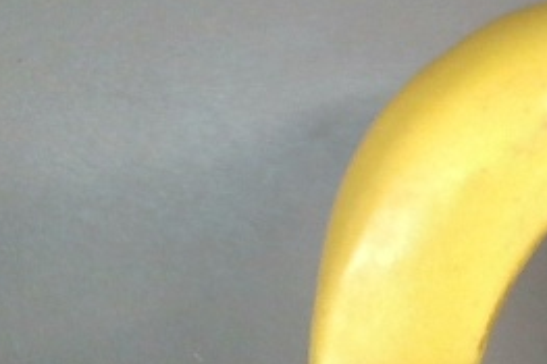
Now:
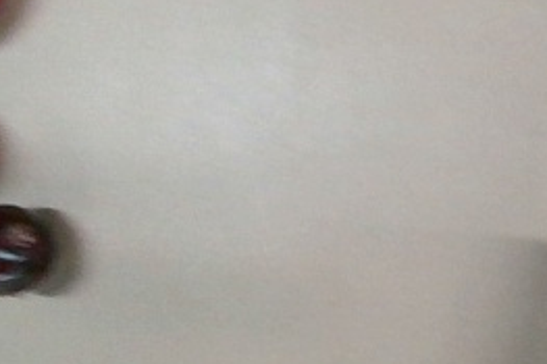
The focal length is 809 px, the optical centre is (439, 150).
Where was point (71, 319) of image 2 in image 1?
out of view
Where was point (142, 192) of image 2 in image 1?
out of view
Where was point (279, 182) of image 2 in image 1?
out of view
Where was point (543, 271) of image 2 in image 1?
out of view
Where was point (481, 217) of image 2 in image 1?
out of view
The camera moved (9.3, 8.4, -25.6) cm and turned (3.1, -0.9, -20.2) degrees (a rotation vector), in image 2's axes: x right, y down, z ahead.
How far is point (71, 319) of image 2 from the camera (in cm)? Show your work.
In image 1: out of view, so can't triangulate
Depth by eye ≈ 55.7 cm
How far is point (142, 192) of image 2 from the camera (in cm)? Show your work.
In image 1: out of view, so can't triangulate
Depth by eye ≈ 55.0 cm
